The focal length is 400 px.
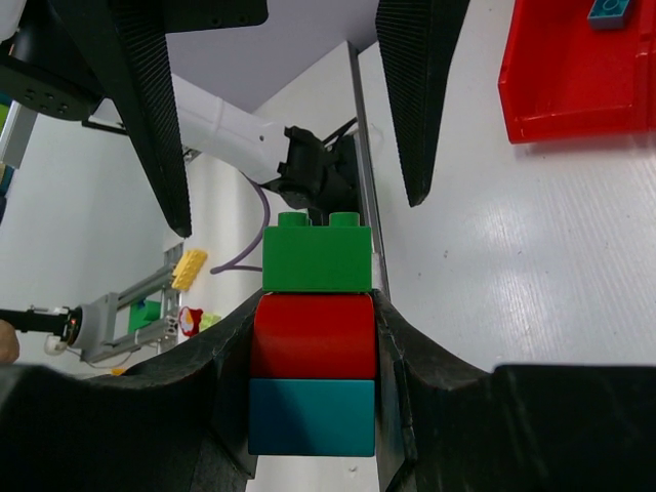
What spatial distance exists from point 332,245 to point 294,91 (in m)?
0.708

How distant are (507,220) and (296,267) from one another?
378mm

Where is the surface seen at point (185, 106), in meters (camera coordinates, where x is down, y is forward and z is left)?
(-0.136, 0.395, 0.149)

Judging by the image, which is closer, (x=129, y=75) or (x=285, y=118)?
(x=129, y=75)

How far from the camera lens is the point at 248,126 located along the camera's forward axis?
44.6 cm

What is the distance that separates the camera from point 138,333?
0.892 m

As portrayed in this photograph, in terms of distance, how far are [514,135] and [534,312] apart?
18.1cm

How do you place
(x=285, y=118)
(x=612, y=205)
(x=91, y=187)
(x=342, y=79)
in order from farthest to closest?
(x=91, y=187), (x=285, y=118), (x=342, y=79), (x=612, y=205)

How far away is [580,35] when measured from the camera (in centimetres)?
42.8

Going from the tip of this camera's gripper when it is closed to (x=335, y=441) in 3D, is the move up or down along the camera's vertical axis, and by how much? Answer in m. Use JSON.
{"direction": "down", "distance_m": 0.030}

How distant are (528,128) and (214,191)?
662 mm

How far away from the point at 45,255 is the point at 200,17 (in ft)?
7.436

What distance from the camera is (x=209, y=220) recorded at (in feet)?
2.832

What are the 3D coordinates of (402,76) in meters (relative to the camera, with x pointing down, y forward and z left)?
(-0.054, 0.129, -0.021)

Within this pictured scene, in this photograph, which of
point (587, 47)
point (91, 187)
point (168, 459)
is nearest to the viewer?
point (168, 459)

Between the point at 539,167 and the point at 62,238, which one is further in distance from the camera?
the point at 62,238

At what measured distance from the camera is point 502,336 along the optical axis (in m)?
0.409

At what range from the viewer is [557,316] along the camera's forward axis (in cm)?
38.0

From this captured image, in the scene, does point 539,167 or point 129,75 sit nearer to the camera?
point 129,75

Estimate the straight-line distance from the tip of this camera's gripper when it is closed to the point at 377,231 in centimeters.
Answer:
40.6

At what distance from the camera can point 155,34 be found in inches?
4.68

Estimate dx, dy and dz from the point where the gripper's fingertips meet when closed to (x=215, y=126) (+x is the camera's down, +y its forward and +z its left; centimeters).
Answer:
(-14.1, 27.0, 12.0)

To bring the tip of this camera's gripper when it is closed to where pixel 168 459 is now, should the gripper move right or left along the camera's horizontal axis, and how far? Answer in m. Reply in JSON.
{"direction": "left", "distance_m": 0.020}

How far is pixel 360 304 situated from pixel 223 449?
49 mm

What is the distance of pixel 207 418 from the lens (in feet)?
0.231

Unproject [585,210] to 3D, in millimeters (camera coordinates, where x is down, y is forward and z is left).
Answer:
(-33, 387, -242)

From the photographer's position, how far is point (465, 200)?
47.6 centimetres
